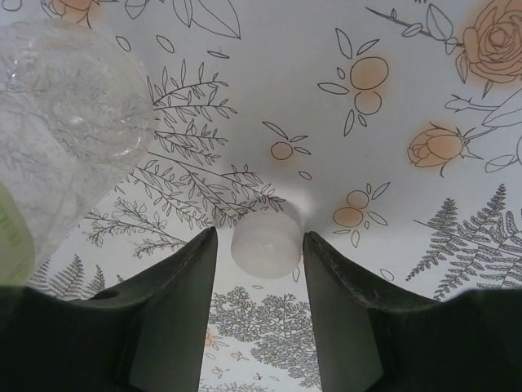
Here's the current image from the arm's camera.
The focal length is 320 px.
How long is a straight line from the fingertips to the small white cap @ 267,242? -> 12 millimetres.
